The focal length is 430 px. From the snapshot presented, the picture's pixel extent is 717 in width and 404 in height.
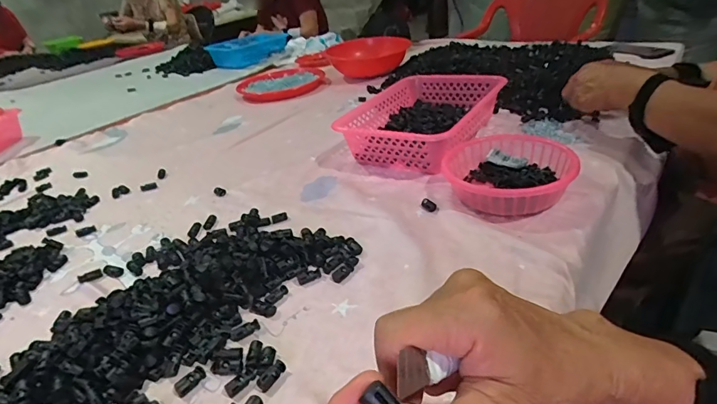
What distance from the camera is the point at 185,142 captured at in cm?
90.4

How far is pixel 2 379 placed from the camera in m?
0.401

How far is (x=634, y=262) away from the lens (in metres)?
0.573

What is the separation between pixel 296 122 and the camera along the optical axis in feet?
3.169

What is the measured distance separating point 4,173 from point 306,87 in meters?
0.678

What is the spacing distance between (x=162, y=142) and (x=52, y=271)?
414 millimetres

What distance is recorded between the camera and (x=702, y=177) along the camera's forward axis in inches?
22.09

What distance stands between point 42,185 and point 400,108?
0.690 meters

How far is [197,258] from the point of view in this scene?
1.644ft

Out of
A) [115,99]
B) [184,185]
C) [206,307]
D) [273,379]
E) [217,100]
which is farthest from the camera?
[115,99]

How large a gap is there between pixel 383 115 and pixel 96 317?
0.559 metres

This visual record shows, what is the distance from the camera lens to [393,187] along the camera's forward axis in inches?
25.02

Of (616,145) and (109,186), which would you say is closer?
(616,145)

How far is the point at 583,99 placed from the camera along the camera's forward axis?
0.678m

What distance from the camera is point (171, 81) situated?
1458 millimetres

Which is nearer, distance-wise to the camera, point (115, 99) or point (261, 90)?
point (261, 90)

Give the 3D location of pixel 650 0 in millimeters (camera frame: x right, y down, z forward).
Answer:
(1072, -739, 1573)

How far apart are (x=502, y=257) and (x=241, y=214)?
14.62 inches

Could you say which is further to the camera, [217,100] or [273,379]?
[217,100]

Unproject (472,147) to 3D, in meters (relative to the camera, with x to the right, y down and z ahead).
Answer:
(0.168, -0.081, 0.631)

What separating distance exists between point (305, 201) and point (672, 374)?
49.3 centimetres

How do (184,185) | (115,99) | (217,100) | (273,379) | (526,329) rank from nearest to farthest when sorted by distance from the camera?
(526,329) → (273,379) → (184,185) → (217,100) → (115,99)

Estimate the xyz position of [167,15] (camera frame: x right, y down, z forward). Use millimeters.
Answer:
(-931, -907, 2085)
